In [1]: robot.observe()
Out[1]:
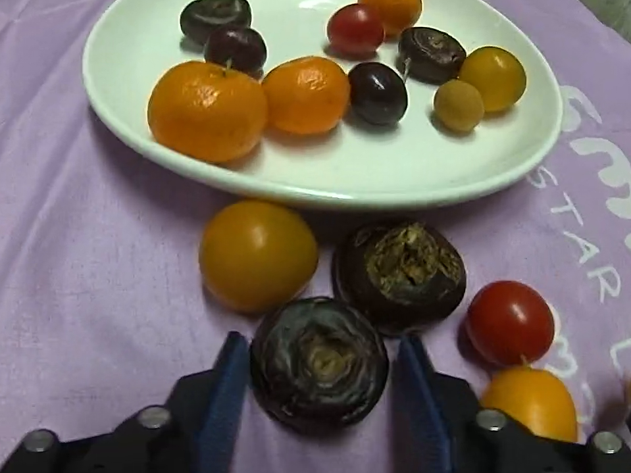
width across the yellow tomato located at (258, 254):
4 cm.
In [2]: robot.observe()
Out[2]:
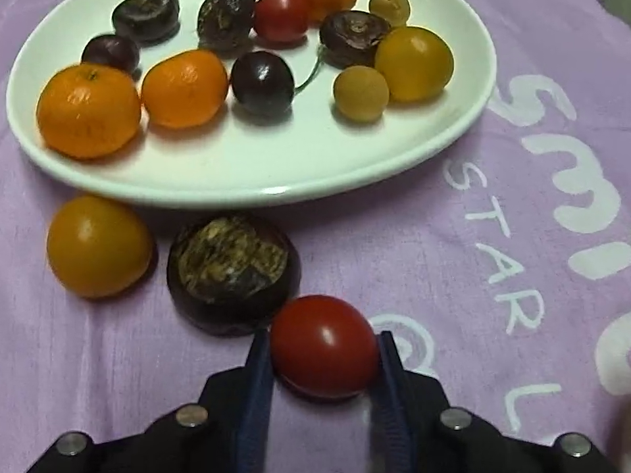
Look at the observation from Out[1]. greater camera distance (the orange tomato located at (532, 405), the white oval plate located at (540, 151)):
The white oval plate.
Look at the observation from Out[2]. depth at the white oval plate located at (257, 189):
12 cm.
